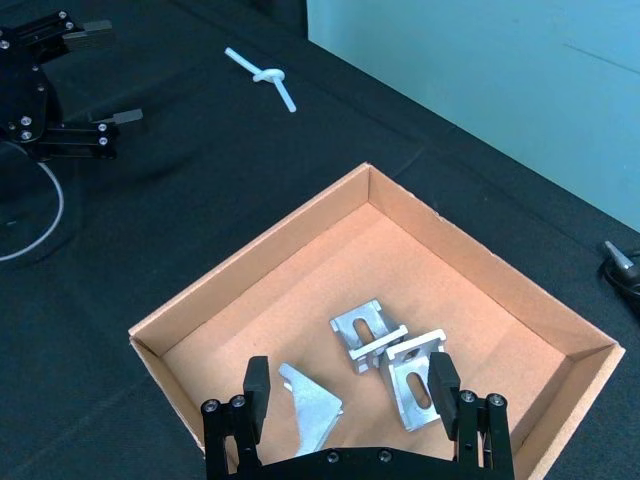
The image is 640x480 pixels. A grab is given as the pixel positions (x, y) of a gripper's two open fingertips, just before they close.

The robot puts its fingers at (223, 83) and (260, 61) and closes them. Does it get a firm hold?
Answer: Yes

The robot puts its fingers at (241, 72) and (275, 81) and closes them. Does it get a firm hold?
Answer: No

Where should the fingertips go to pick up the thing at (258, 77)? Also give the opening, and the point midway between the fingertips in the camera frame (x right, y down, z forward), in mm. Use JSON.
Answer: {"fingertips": [[245, 95], [289, 64]], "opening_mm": 69, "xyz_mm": [-54, -172, 418]}

